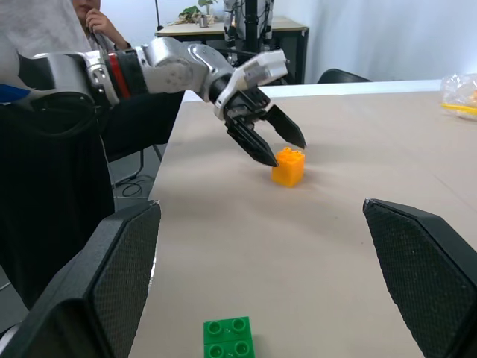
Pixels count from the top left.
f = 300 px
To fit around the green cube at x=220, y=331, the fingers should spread 1.3 centimeters.
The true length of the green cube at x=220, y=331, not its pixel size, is 2.9 centimeters.
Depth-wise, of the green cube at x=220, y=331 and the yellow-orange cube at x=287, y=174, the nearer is the green cube.
